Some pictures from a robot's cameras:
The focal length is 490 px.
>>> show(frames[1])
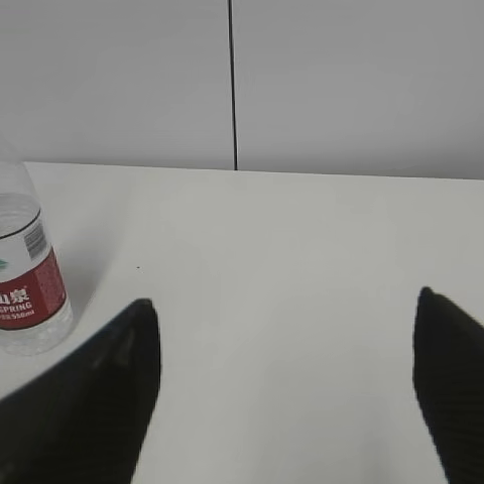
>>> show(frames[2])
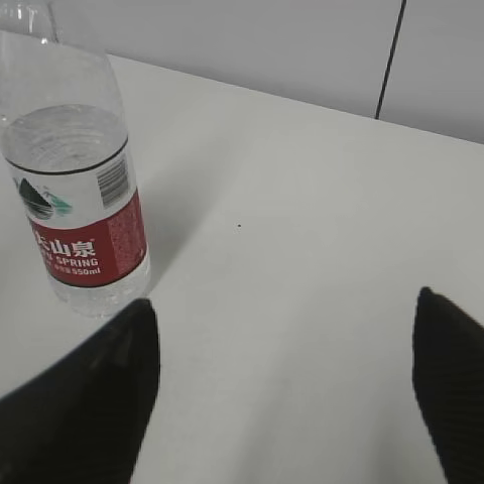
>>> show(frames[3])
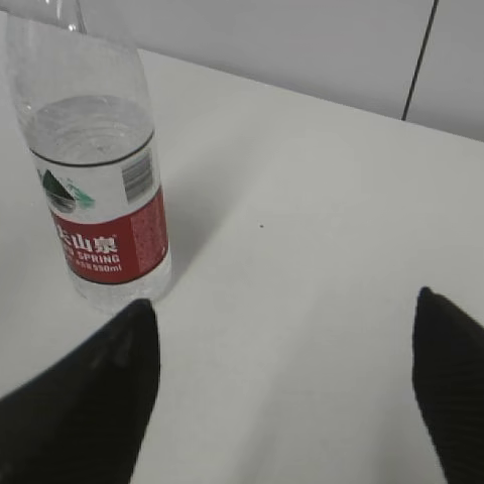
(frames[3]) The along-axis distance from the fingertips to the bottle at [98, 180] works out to 13.8cm.
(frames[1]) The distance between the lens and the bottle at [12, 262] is 36.4cm.
